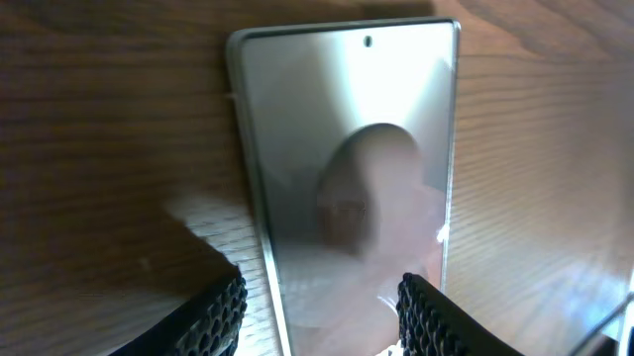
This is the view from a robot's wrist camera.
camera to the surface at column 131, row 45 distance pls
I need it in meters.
0.07 meters
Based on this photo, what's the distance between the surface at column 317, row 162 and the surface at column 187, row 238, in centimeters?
4 centimeters
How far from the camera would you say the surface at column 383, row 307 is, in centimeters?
13 centimeters
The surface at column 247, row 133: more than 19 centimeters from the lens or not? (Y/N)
N
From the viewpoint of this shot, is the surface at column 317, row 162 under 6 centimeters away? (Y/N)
N
